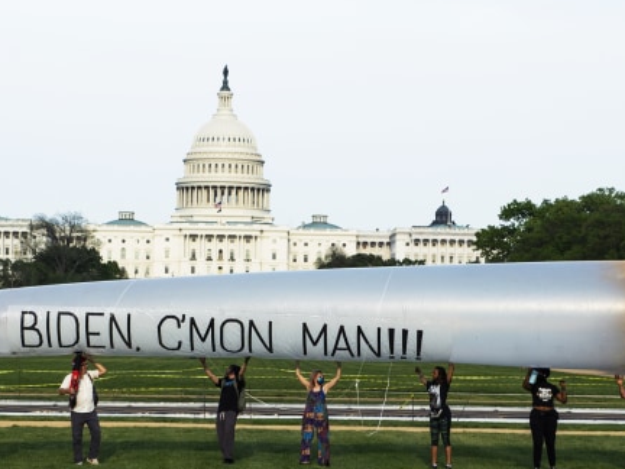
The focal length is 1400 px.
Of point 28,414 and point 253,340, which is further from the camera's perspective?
point 28,414

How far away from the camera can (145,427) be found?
96.5 ft

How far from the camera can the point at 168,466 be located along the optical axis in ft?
71.8

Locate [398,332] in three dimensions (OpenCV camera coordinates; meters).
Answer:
(1.19, 1.35, 19.43)

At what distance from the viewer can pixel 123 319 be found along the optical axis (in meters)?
20.0

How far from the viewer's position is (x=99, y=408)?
36090mm

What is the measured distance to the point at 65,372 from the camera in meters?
55.5

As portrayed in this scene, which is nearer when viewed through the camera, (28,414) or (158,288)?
(158,288)

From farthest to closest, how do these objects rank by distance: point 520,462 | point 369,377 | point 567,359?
point 369,377, point 520,462, point 567,359

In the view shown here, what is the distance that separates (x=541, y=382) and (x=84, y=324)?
690 cm

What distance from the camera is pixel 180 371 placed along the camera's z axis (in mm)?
59058

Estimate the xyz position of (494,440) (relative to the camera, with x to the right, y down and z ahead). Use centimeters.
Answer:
(353, 402, 2744)

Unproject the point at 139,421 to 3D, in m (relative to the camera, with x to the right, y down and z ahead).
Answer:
(-3.90, 4.23, 31.48)

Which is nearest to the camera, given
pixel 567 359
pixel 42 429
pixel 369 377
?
pixel 567 359

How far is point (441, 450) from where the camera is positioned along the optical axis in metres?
24.3

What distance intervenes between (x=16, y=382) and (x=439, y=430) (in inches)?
1138

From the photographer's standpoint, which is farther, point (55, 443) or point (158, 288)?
point (55, 443)

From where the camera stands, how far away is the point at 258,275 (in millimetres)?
20477

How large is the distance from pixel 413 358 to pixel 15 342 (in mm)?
5727

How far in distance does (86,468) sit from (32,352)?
2.34 metres

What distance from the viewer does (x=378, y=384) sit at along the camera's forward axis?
5090cm

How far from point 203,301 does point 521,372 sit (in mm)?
42205

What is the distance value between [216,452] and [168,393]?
1920cm
